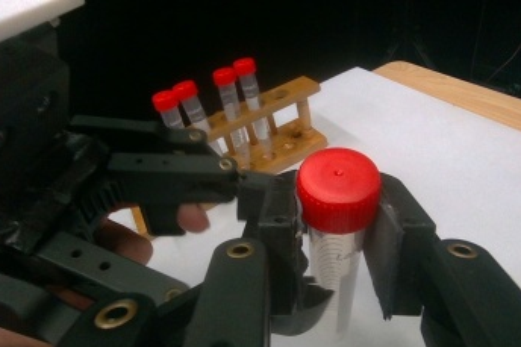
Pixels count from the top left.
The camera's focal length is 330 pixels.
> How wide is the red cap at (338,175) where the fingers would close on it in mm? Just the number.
17
